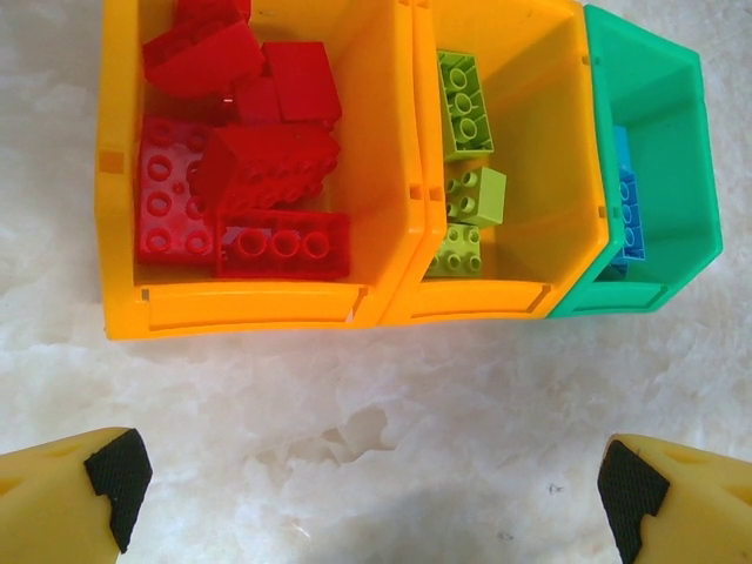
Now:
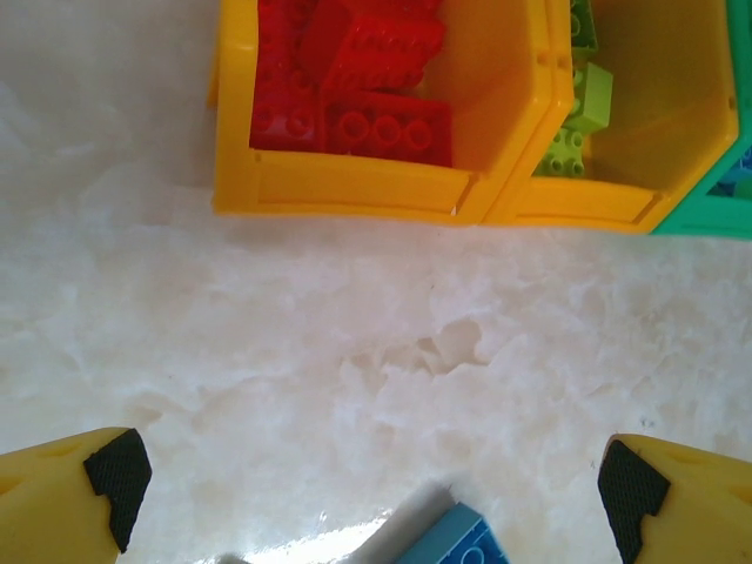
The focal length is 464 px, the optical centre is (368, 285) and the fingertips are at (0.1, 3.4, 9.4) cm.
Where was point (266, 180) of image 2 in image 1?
[154, 311]
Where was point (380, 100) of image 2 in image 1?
[277, 216]
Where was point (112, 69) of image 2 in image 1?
[11, 197]
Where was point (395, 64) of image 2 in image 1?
[289, 184]
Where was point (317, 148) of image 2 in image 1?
[214, 266]
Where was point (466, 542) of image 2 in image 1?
out of view
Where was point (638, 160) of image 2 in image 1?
[532, 250]
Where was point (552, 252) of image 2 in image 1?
[458, 334]
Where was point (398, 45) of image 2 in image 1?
[289, 172]
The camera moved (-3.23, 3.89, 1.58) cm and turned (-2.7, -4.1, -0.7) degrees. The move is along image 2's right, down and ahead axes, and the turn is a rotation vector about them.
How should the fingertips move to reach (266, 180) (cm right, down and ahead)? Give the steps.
In image 1: (154, 311)
Lens distortion: small
Corrected for the turn = (154, 311) rotated by (2.7, 4.1, 0.7) degrees = (193, 286)
Disparity in y = 286 - 180 = 106 px
Pixels from centre = 286 - 285 = 1 px
Depth = (focal length * move down - pixels from centre * move ahead) / disparity = (464 * 3.89 - 1 * 1.58) / 106 = (1804.96 - 1.58) / 106 = 1803.38 / 106 = 17.0 cm
Right of the camera = (x - centre x) * depth / focal length = (266 - 368) * 17.0 / 464 = -3.7 cm
Down from the camera = (y - centre y) * depth / focal length = (180 - 285) * 17.0 / 464 = -3.8 cm
Offset = (right, down, depth) - fingertips = (-3.7, -3.8, 17.0) - (0.1, 3.4, 9.4) = (-3.8, -7.2, 7.6) cm
Between the fingers? no
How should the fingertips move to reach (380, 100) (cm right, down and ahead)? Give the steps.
In image 1: (277, 216)
Lens distortion: small
Corrected for the turn = (277, 216) rotated by (2.7, 4.1, 0.7) degrees = (311, 193)
Disparity in y = 193 - 100 = 93 px
Pixels from centre = 193 - 285 = -92 px
Depth = (focal length * move down - pixels from centre * move ahead) / disparity = (464 * 3.89 - (-92) * 1.58) / 93 = (1804.96 - (-145.36)) / 93 = 1950.32 / 93 = 21.0 cm
Right of the camera = (x - centre x) * depth / focal length = (380 - 368) * 21.0 / 464 = 0.5 cm
Down from the camera = (y - centre y) * depth / focal length = (100 - 285) * 21.0 / 464 = -8.4 cm
Offset = (right, down, depth) - fingertips = (0.5, -8.4, 21.0) - (0.1, 3.4, 9.4) = (0.4, -11.8, 11.6) cm
Between the fingers? no
